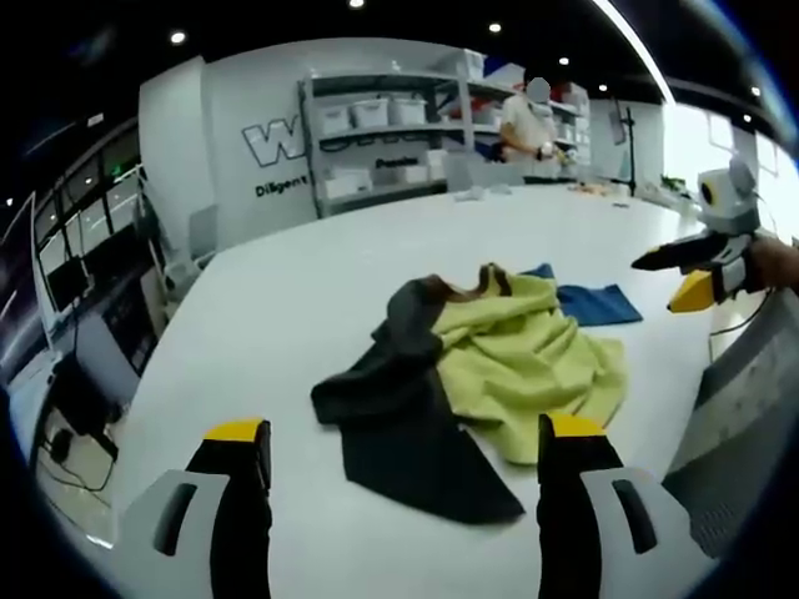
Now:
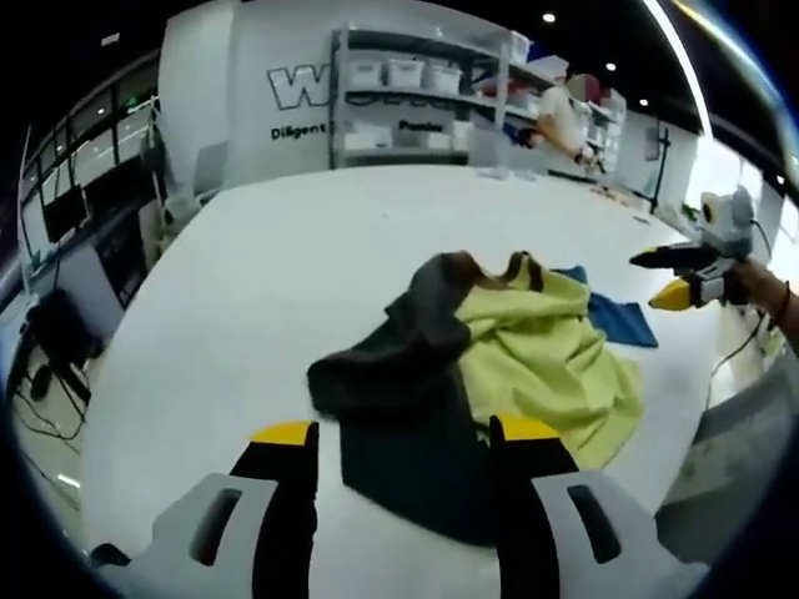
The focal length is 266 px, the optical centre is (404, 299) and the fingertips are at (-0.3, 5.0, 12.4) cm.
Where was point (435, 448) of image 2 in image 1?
[421, 442]
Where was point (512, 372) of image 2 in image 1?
[485, 369]
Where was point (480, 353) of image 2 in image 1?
[455, 358]
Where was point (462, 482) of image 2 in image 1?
[448, 467]
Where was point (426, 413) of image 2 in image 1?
[411, 414]
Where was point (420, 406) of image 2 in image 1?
[404, 408]
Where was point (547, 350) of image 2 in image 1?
[517, 344]
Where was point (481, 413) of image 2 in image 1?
[459, 408]
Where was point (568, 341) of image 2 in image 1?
[538, 333]
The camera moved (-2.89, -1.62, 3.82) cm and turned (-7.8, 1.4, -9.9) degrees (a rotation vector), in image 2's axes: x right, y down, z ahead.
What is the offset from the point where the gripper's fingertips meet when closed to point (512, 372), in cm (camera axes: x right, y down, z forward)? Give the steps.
Match in image 1: (485, 369)
Lens distortion: too large to triangulate
Depth by eye ≈ 19.7 cm
Right of the camera ≈ 8.7 cm
Down from the camera ≈ 5.9 cm
Offset = (right, down, depth) − fingertips = (8.7, 5.9, 19.7) − (-0.3, 5.0, 12.4) = (9.0, 0.9, 7.3) cm
Between the fingers? no
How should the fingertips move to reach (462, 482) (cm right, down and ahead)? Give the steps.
Match in image 1: (448, 467)
Lens distortion: too large to triangulate
Depth by eye ≈ 13.5 cm
Right of the camera ≈ 3.6 cm
Down from the camera ≈ 11.5 cm
Offset = (right, down, depth) − fingertips = (3.6, 11.5, 13.5) − (-0.3, 5.0, 12.4) = (3.9, 6.5, 1.1) cm
Between the fingers? no
